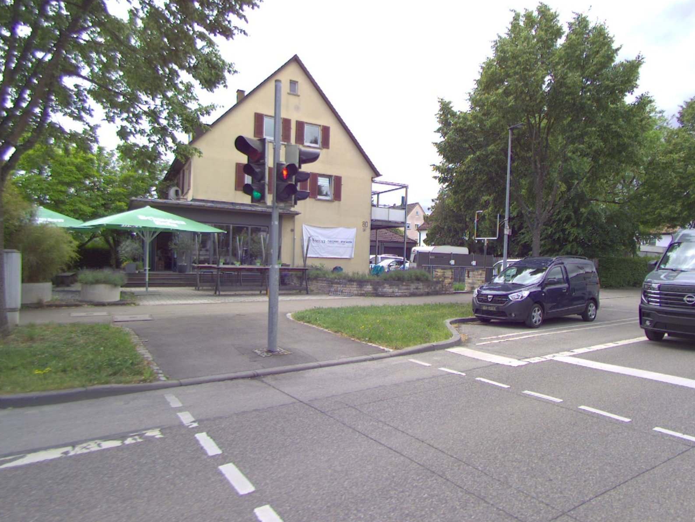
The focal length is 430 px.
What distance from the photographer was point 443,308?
12871 millimetres

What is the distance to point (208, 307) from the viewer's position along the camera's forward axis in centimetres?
1158

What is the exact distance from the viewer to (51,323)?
837 centimetres

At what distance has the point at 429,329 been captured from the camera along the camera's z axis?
30.3 ft

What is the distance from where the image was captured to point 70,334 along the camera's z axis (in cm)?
754

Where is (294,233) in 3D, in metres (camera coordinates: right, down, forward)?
(-2.88, -1.42, 23.43)

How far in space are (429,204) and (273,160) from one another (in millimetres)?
37902

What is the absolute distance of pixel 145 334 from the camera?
785 centimetres

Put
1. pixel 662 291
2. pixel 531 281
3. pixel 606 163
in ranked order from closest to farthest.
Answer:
1. pixel 662 291
2. pixel 531 281
3. pixel 606 163

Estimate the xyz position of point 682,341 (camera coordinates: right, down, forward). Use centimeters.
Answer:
(683, 157, 873)

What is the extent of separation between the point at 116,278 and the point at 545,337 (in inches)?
439

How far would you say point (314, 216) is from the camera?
2393 cm

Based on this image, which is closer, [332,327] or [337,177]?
[332,327]

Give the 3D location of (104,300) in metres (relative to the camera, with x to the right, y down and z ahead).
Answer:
(-6.51, 1.01, 11.60)

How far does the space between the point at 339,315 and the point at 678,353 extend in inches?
261

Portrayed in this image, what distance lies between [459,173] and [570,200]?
18.3 m

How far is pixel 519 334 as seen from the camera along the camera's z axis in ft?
31.1

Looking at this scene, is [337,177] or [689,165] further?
[689,165]

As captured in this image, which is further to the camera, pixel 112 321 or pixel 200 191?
pixel 200 191

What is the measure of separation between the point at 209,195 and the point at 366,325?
48.6 feet

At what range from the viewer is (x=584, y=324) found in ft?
36.4

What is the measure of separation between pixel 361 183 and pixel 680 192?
21726 mm

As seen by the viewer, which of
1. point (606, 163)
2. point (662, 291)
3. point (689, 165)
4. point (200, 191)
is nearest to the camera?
point (662, 291)
